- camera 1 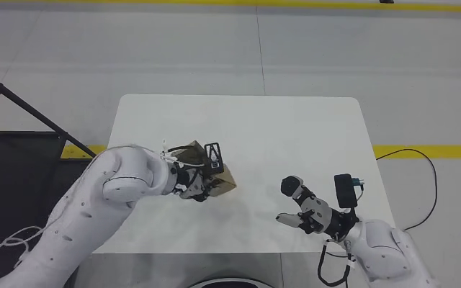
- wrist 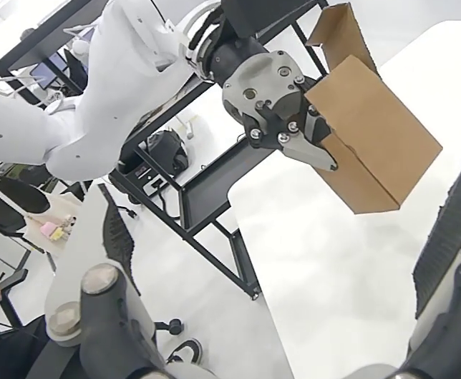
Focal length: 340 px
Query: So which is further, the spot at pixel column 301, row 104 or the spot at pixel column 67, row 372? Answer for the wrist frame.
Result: the spot at pixel column 301, row 104
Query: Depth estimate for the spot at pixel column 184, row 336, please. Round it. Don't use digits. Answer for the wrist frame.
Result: one hundred forty-three centimetres
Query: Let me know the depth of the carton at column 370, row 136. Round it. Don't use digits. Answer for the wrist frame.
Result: twenty-seven centimetres
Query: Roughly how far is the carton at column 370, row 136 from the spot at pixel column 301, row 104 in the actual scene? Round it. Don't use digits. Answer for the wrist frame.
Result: seven centimetres
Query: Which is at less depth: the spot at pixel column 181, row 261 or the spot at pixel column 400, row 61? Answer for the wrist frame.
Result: the spot at pixel column 400, row 61
